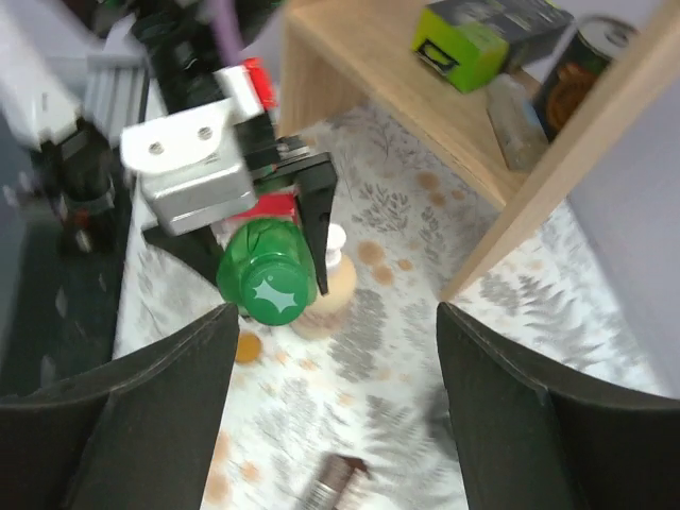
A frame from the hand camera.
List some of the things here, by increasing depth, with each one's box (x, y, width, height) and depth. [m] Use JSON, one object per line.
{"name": "dark can", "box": [533, 16, 105, 125], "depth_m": 0.376}
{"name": "clear plastic bottle", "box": [487, 74, 61, 98], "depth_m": 0.412}
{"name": "green and black box", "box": [412, 0, 162, 92], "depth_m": 0.449}
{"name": "wooden shelf", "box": [287, 0, 239, 208], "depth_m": 0.515}

